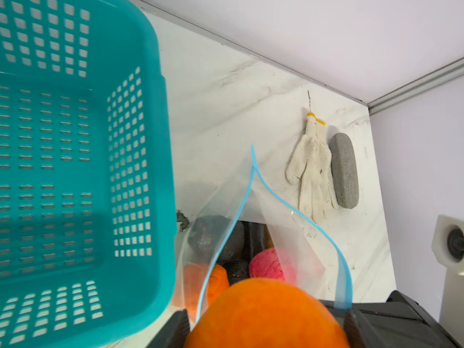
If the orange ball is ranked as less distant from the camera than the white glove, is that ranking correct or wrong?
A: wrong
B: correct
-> B: correct
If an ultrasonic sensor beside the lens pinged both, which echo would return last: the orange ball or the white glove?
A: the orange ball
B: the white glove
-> B: the white glove
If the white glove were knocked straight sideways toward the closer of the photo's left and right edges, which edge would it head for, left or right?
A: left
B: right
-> B: right
